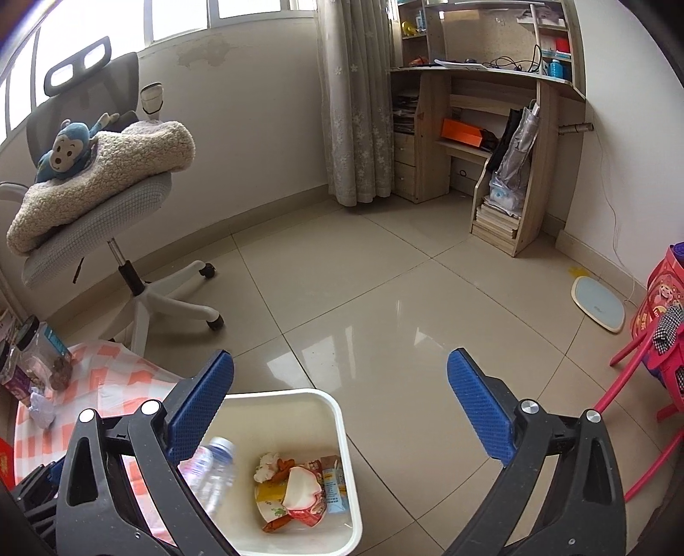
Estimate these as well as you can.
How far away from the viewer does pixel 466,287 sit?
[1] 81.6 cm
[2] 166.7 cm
1
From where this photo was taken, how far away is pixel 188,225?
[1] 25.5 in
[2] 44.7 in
2
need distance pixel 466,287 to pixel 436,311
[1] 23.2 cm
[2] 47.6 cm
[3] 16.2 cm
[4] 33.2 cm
3
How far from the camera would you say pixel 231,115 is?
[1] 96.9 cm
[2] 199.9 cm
1
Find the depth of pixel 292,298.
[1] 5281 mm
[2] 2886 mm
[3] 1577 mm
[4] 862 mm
4
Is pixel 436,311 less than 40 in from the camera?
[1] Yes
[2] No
1
